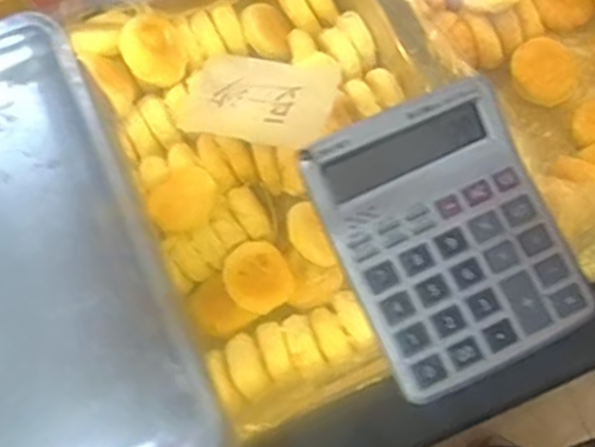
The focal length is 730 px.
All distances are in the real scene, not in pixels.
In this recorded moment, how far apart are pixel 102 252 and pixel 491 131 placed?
0.828 feet

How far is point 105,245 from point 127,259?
13mm

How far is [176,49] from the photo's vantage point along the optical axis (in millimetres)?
747

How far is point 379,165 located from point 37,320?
218 millimetres

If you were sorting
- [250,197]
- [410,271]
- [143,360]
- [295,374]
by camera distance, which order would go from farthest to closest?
[250,197], [295,374], [410,271], [143,360]

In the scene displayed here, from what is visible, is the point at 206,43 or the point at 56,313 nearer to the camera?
the point at 56,313

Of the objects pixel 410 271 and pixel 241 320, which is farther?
pixel 241 320

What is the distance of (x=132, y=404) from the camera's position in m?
0.328

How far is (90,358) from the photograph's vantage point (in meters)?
0.338

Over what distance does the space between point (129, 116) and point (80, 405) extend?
45.2 cm

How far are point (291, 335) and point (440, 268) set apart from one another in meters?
0.244

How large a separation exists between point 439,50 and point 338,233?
33.9 cm

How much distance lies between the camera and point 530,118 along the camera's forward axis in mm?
777

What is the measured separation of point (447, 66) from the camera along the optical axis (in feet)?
2.329

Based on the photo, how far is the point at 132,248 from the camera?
0.348 metres

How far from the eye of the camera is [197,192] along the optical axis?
688mm

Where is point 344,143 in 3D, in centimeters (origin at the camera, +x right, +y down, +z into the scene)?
(2.9, -4.8, 44.2)

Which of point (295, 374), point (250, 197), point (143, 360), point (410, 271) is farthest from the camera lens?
point (250, 197)

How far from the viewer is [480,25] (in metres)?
0.749

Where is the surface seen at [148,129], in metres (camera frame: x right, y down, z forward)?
(-0.148, -0.094, 0.739)

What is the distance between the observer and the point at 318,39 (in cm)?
77.9

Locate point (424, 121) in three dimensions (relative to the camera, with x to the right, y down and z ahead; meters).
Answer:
(0.079, -0.063, 0.447)
